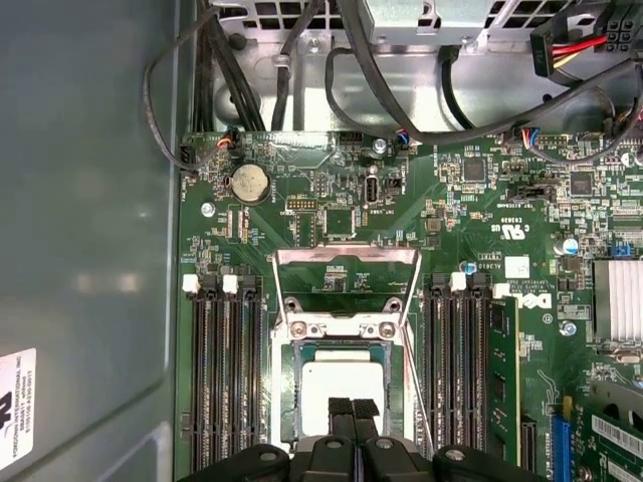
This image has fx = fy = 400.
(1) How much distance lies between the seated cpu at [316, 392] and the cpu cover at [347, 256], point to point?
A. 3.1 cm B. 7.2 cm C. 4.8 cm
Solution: B
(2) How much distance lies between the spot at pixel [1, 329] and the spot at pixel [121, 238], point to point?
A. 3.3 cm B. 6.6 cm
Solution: B
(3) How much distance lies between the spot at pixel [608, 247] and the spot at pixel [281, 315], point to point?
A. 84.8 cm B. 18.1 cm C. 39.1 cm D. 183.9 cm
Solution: B
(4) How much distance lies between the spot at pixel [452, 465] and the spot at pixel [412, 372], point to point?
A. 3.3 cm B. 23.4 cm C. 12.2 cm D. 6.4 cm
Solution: C
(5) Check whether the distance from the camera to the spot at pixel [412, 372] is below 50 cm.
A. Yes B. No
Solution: A
